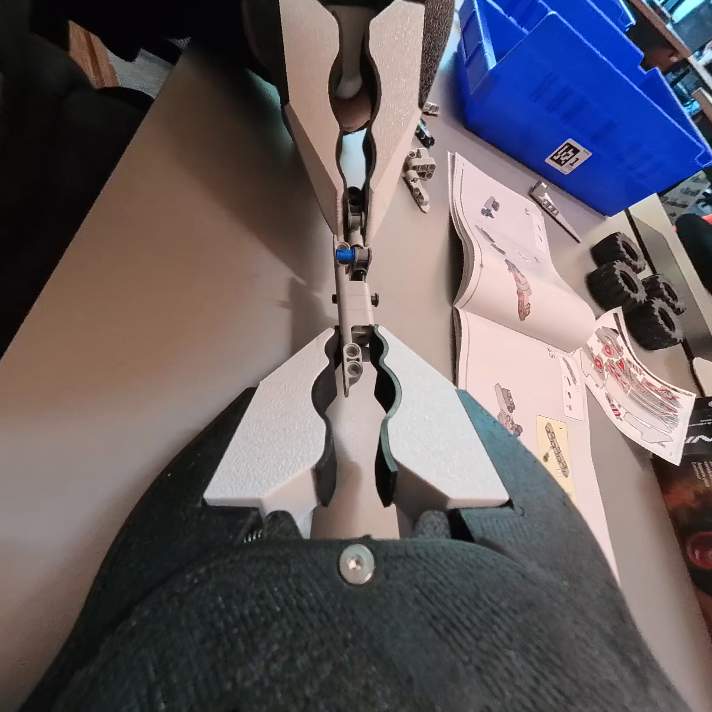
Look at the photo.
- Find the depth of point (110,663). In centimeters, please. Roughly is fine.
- 4 centimeters.
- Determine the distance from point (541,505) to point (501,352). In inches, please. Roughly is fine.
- 7 inches.
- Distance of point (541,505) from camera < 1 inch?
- No.
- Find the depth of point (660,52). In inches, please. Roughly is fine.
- 89 inches.
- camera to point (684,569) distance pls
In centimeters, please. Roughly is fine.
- 22 centimeters.
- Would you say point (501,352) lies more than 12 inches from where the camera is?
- No.
